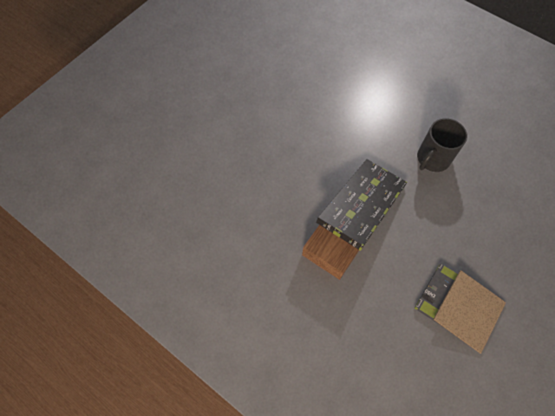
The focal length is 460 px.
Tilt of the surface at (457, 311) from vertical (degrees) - 80 deg
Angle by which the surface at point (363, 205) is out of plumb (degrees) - 72 deg
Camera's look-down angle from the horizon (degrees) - 65 deg
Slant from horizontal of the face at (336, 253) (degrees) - 0 deg
